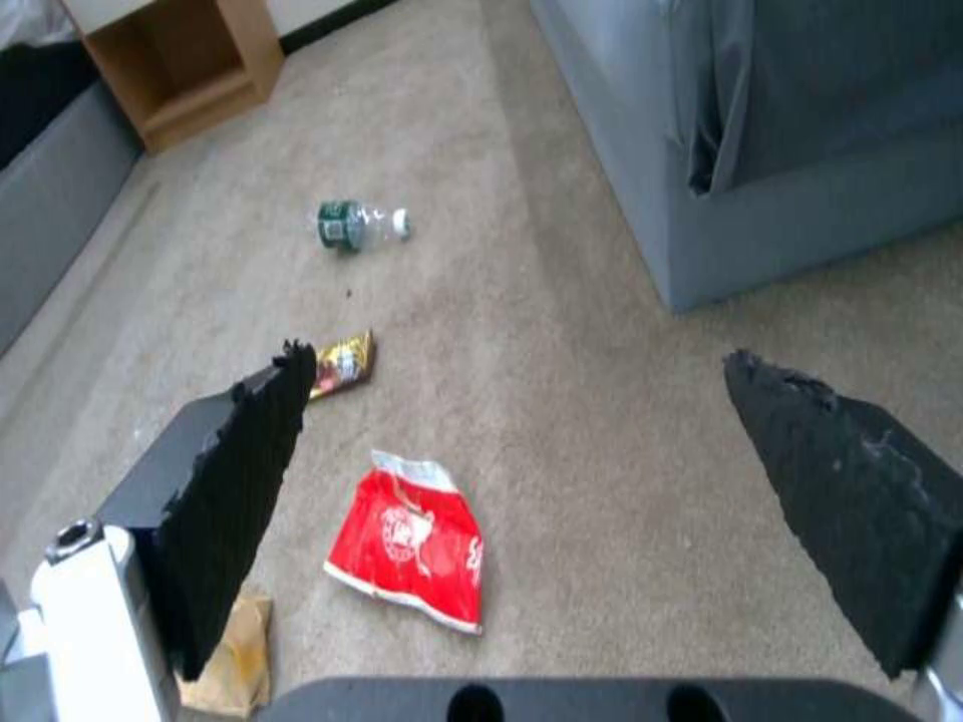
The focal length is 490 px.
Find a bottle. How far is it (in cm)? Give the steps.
Location: (349, 224)
Opposite edges: (317, 226), (409, 226)
Size in the image = 409 - 317 = 92 px
Actual size ≈ 15.5 cm
Distance = focal length * actual size / size in the image = 490 * 15.5 / 92 = 82.6 cm
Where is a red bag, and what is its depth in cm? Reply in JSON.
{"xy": [409, 548], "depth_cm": 44.1}
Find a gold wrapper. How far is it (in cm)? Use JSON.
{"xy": [346, 362], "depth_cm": 66.1}
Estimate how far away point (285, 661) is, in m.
0.46
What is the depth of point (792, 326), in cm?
49.0
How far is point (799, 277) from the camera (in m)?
0.52
